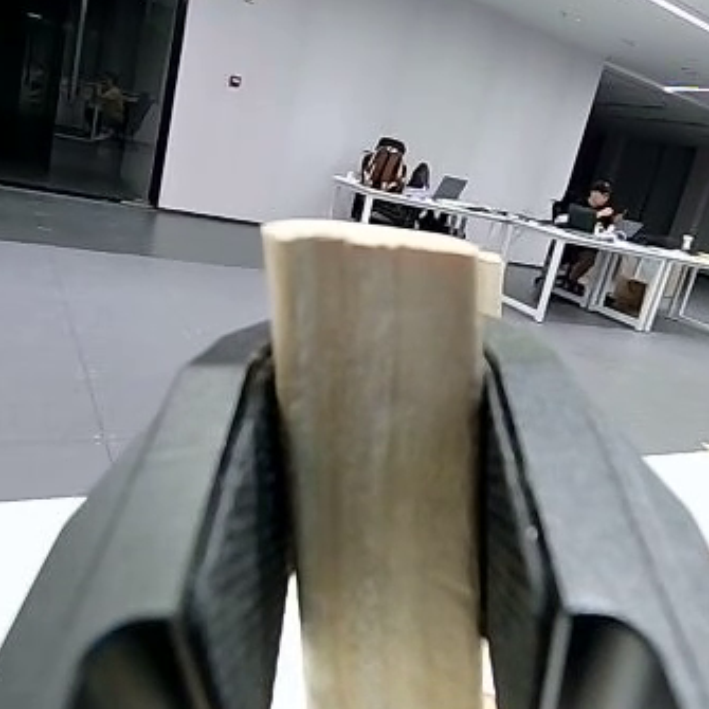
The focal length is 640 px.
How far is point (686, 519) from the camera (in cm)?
6.1
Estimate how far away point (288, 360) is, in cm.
7.2
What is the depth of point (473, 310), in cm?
7.1
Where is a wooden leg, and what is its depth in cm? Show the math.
Position in the image: (377, 354)
Edge pixels: (294, 517), (475, 504)
Size in the image = √((475 − 294)² + (517 − 504)²) = 181 px
Actual size ≈ 2.2 cm
Distance from the camera = focal length × actual size / size in the image = 640 × 2.2 / 181 = 7.8 cm
